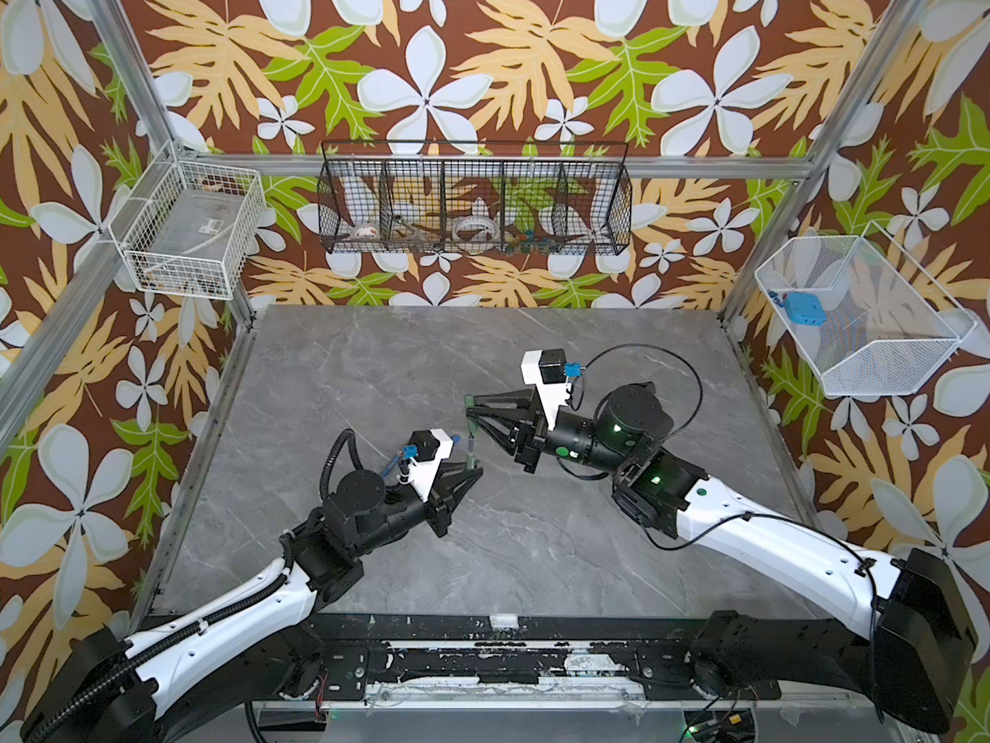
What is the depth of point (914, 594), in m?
0.457
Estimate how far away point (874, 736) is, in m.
0.713
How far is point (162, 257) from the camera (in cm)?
76.8
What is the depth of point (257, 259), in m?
1.147
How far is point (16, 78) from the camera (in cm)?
61.7
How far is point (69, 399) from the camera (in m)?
0.702
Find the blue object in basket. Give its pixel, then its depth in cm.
(803, 306), 87.3 cm
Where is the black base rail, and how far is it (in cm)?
(372, 657), 77.0 cm
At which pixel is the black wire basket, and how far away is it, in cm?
(387, 198), 99.1 cm
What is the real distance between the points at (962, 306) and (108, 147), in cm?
124.5
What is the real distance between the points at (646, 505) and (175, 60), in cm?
97.7
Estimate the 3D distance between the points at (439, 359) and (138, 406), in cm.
58.4
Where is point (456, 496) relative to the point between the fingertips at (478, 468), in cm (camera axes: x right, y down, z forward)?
-3.2, 3.5, -1.9
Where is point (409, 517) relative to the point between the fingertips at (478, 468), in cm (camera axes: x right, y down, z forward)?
-9.2, 4.7, -7.9
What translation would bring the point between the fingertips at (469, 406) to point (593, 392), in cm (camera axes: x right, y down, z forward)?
13.9, -2.2, -7.4
